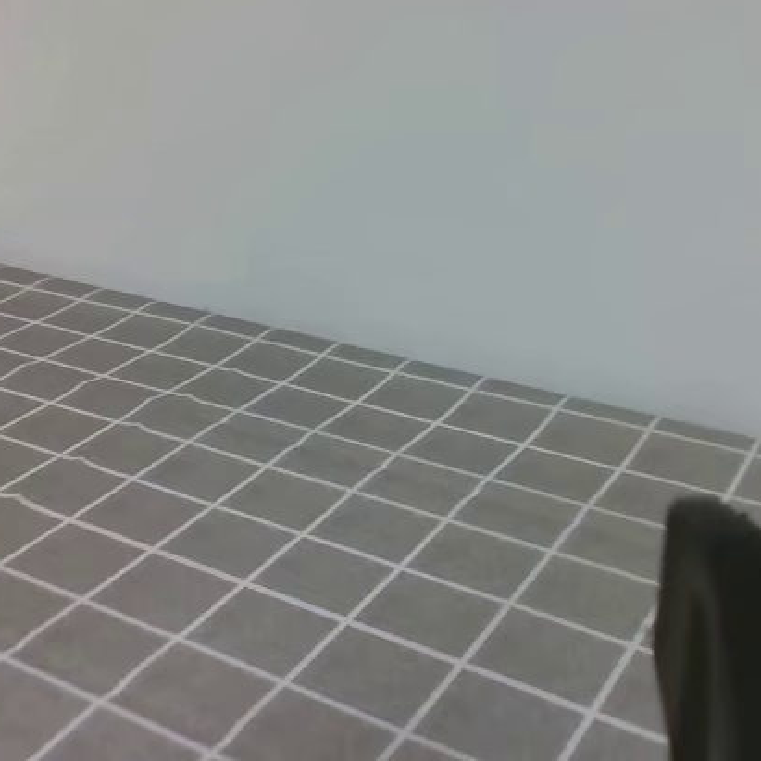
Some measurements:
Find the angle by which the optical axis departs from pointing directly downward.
65°

